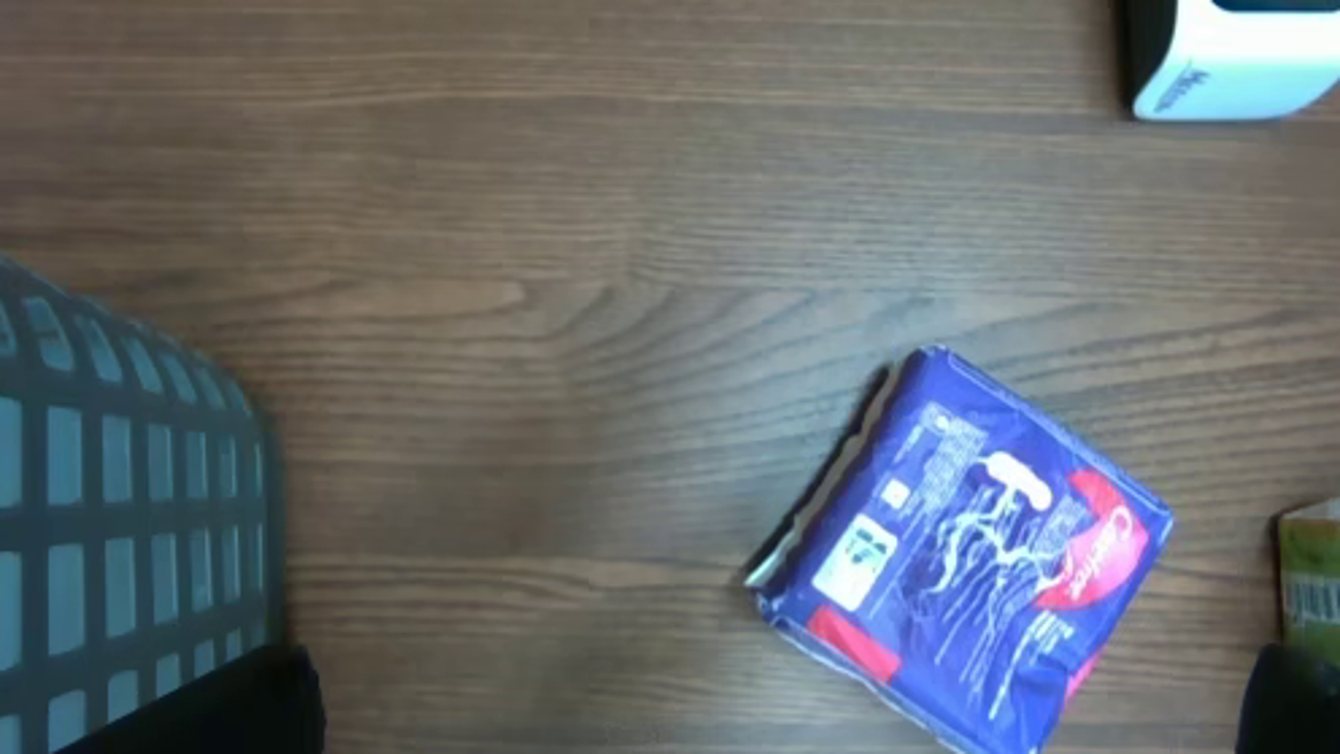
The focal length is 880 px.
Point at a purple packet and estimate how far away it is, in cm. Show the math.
Position in the image: (957, 566)
Edges: (877, 690), (1056, 426)
Size in the image = √((1056 - 877)² + (690 - 426)²) = 319 px
Real size ≈ 12.4 cm
Depth = focal length × real size / size in the image = 880 × 12.4 / 319 = 34.2 cm
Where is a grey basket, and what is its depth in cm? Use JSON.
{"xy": [87, 447], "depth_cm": 23.1}
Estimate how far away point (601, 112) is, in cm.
41.3
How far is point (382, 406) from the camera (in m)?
0.391
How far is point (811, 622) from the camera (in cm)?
33.7
